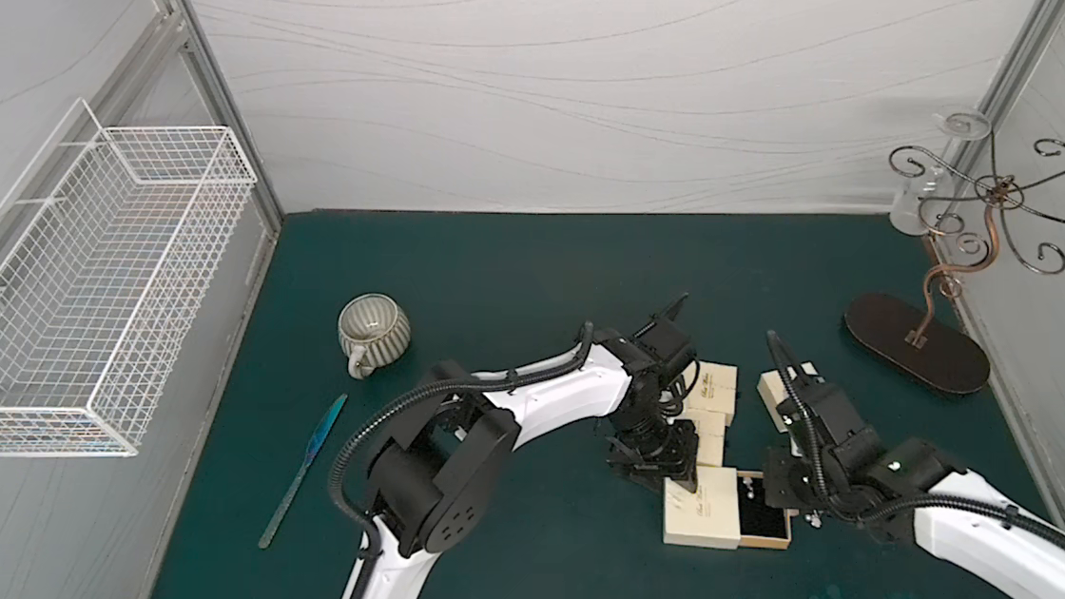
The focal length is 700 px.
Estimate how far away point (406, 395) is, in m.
0.482
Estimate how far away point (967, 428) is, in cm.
99.6
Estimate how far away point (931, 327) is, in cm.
102.5
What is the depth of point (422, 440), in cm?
55.2
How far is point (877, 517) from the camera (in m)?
0.587
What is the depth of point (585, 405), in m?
0.646
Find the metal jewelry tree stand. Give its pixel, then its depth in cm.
(975, 198), 82.4 cm
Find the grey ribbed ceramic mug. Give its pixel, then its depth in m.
(374, 325), 1.074 m
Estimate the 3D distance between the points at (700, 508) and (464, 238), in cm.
62.8
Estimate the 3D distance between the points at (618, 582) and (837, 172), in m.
0.777
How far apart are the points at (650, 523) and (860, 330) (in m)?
0.450
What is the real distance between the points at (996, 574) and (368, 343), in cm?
77.4
